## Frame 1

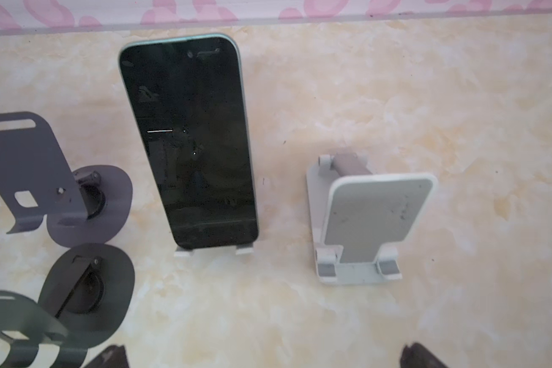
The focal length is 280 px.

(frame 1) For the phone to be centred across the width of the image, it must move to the right.
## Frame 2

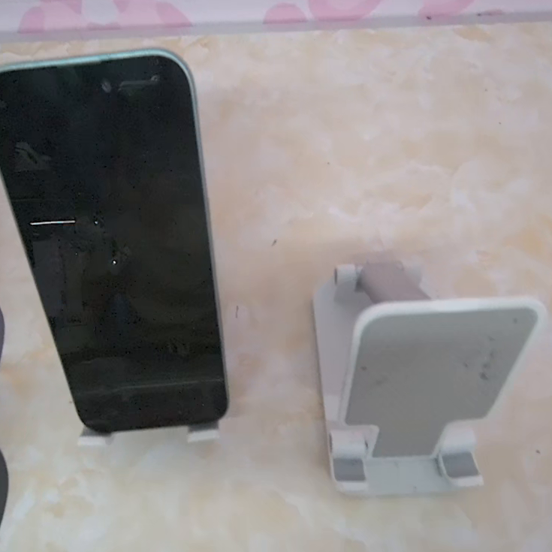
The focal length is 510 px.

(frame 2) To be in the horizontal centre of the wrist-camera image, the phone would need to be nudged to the right.
